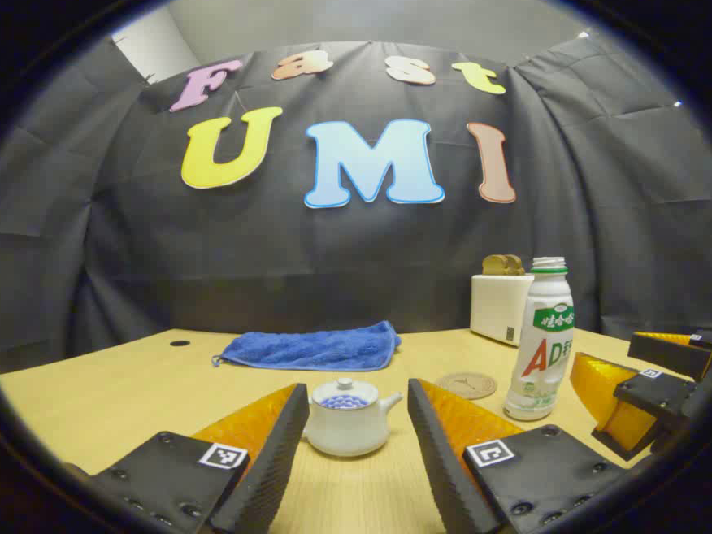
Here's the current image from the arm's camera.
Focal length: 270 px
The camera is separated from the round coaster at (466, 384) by 347 mm.
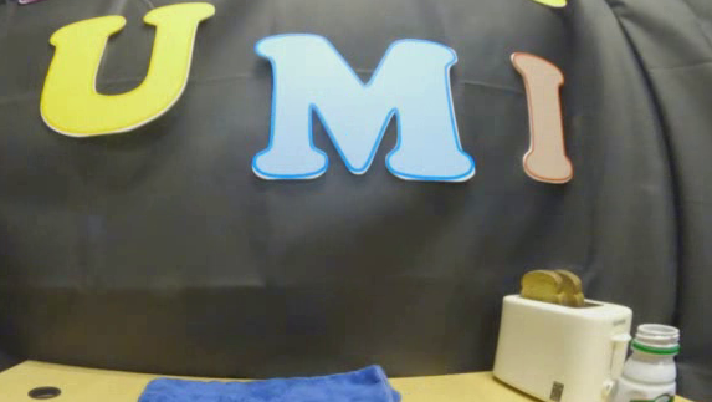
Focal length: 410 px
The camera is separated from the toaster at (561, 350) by 520 mm.
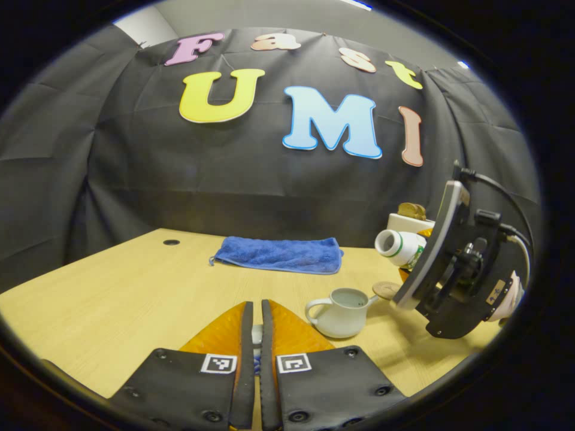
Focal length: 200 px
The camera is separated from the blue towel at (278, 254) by 535 mm.
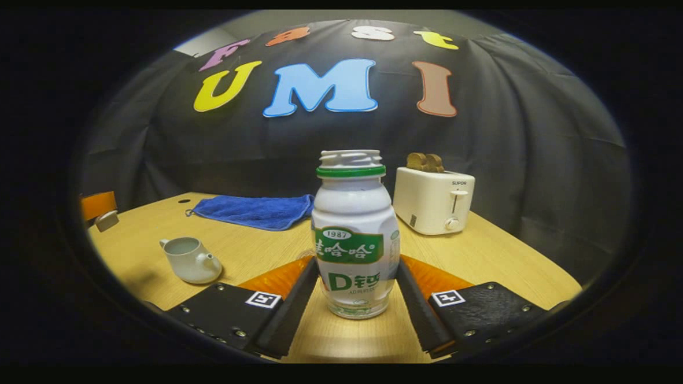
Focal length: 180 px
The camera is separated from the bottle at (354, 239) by 95 mm.
